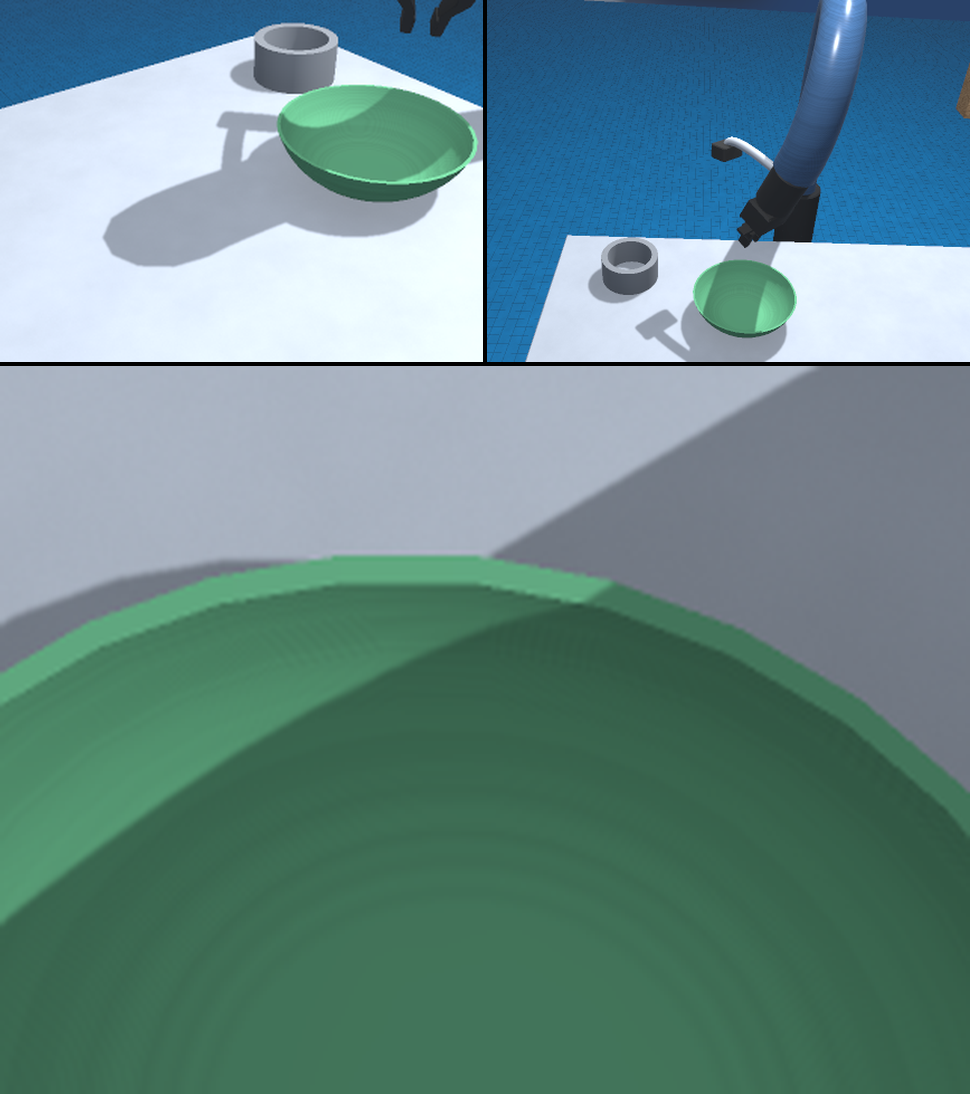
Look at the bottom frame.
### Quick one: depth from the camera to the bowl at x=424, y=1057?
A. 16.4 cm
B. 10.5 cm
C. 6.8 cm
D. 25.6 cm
D

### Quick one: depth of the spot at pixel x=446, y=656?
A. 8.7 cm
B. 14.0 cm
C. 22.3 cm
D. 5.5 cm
C

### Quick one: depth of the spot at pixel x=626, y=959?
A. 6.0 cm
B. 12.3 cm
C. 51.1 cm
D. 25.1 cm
D

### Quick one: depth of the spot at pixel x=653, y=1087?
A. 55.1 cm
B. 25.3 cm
B

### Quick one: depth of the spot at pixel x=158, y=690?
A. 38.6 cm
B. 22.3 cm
B

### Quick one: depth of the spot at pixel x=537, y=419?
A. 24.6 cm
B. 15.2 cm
A

